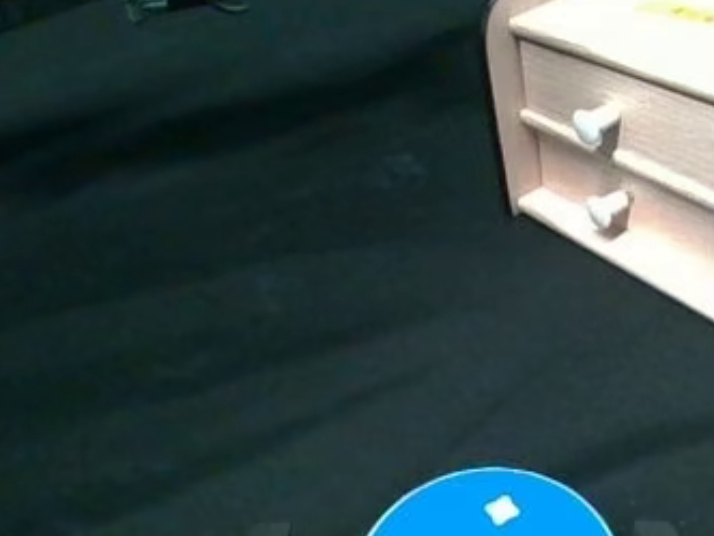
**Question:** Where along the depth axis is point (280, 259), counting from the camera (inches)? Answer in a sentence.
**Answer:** Point (280, 259) lies at roughly 14.7 inches from the camera.

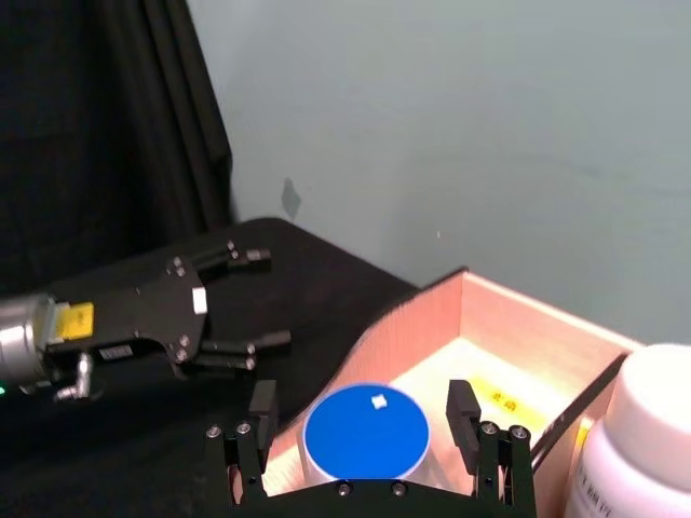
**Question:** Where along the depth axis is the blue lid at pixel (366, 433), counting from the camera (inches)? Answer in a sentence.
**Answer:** The blue lid at pixel (366, 433) lies at roughly 6.9 inches from the camera.

